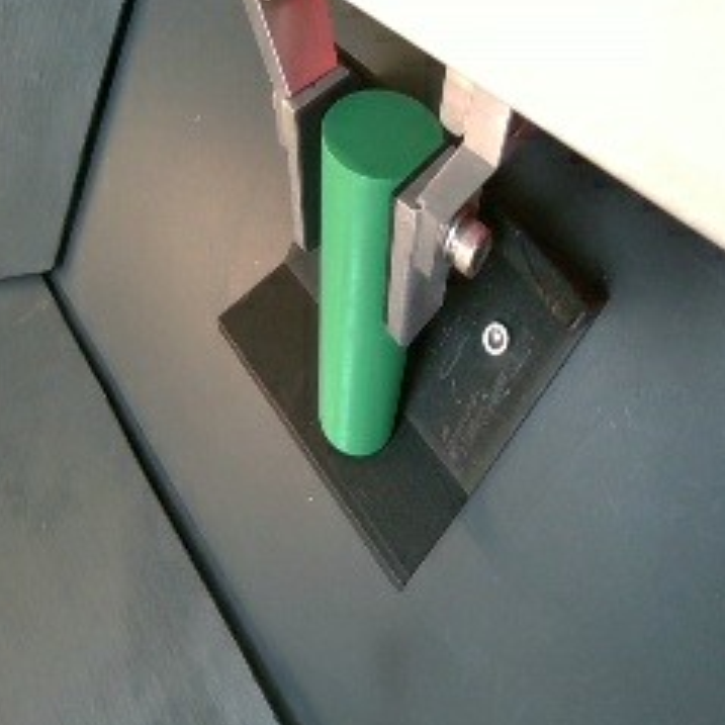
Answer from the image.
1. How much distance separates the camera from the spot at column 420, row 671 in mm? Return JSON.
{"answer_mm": 220}
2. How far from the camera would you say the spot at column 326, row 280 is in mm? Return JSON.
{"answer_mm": 144}
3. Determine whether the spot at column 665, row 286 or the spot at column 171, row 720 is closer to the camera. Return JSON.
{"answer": "spot at column 665, row 286"}
